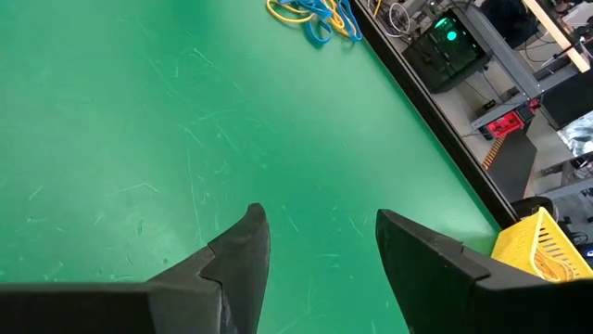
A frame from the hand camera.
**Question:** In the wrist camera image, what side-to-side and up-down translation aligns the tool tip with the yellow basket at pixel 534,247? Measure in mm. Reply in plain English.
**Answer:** It needs 213 mm right and 117 mm down.

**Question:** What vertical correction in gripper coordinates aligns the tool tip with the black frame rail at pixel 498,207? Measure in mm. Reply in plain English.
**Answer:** Go 129 mm down.

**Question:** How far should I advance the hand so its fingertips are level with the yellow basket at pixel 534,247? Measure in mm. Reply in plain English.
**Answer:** That'd be 146 mm.

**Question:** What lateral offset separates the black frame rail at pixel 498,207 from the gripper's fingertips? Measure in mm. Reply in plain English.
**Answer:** My estimate is 245 mm right.

